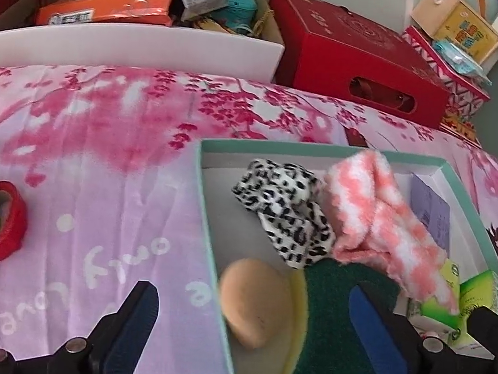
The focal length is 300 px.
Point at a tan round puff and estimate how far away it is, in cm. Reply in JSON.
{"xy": [253, 300], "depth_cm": 14.7}
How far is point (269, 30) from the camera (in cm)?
36.2
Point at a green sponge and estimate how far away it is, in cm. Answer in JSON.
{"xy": [330, 357], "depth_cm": 14.2}
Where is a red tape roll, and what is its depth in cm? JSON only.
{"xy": [5, 230], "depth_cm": 13.8}
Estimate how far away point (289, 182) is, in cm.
16.1
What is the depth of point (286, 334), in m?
0.172
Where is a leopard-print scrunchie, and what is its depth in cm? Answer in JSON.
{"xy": [291, 208], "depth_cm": 15.2}
